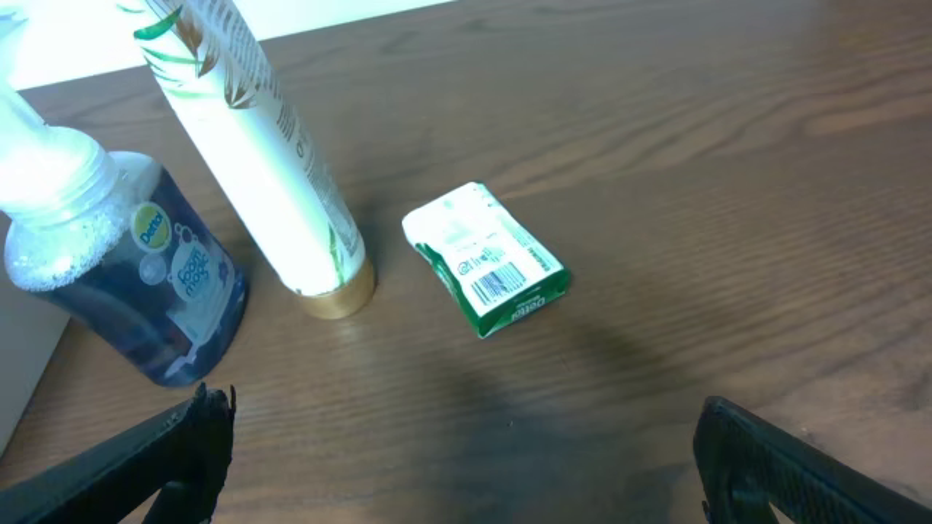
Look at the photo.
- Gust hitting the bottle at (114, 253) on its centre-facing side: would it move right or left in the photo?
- left
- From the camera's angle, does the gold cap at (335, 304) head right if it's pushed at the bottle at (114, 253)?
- no
